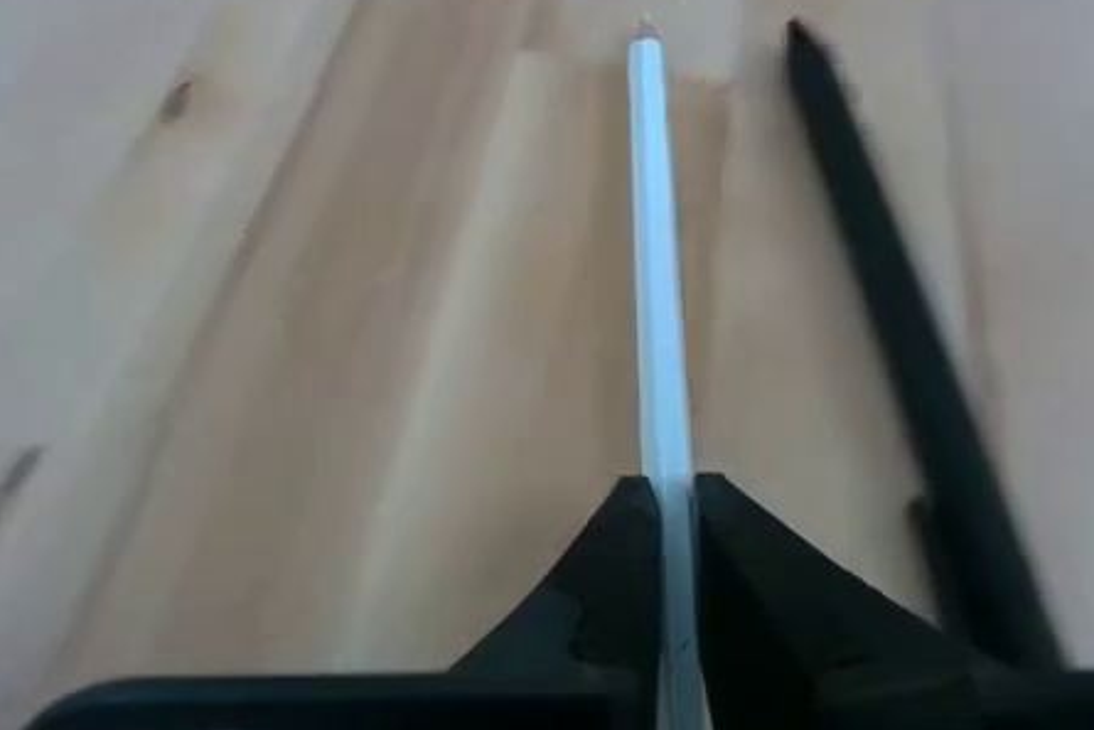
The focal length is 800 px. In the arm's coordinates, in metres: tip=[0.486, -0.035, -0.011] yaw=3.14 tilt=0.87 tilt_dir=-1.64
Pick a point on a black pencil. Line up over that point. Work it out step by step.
Black pencil: pixel (972, 541)
Where the gripper would land: (668, 515)
Gap right in the image ≈ 0.033 m
Gap up in the image ≈ -0.009 m
Image right, in the arm's axes = (cos(yaw), sin(yaw)) = (cos(3.14), sin(3.14)) = (-1.000, 0.002)
Image up, in the arm's axes = (-sin(yaw), cos(yaw)) = (-0.002, -1.000)
Move = gap right · image right + gap up · image up = 0.033 · (-1.000, 0.002) + (-0.009) · (-0.002, -1.000) = (-0.033, 0.009) m
Target = tip + move = (0.486, -0.035) + (-0.033, 0.009) = (0.453, -0.026) m
Distance to move = √((-0.033)² + 0.009²) = 0.034 m
Lined up to begin with (within 0.02 m)? 0.034 ≥ 0.02, so no
